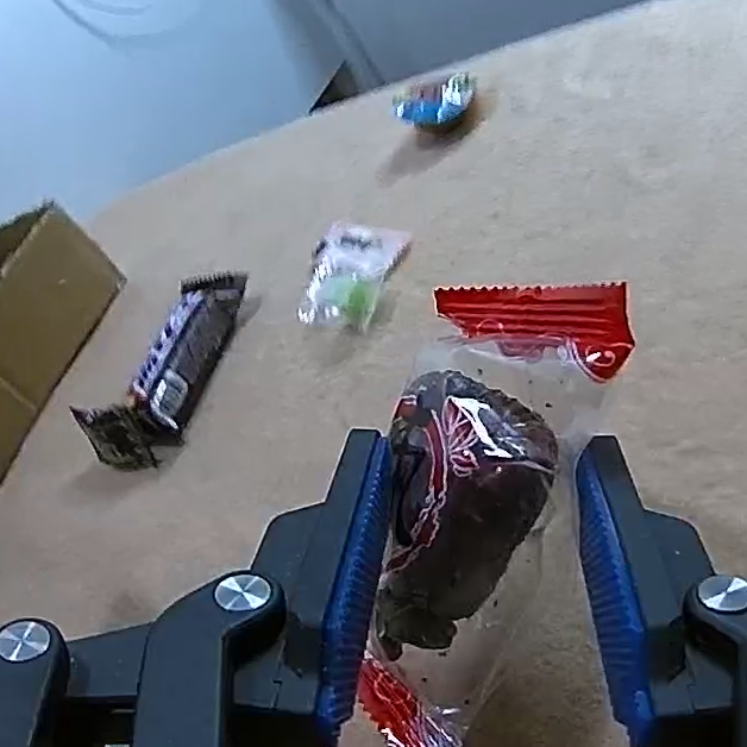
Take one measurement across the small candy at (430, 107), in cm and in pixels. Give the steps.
Real size ~ 3.4 cm
Edges: (399, 117), (473, 95)
Apparent size = sqrt((473 - 399)**2 + (117 - 95)**2) = 77 px
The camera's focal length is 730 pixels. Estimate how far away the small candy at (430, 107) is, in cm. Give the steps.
Distance from the camera = focal length * real size / apparent size = 730 * 3.4 / 77 = 32.2 cm
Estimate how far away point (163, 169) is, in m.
0.657
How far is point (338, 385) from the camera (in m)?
0.234
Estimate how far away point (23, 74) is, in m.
0.529
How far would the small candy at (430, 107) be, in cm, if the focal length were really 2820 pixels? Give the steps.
Distance from the camera = focal length * real size / apparent size = 2820 * 3.4 / 77 = 124.5 cm
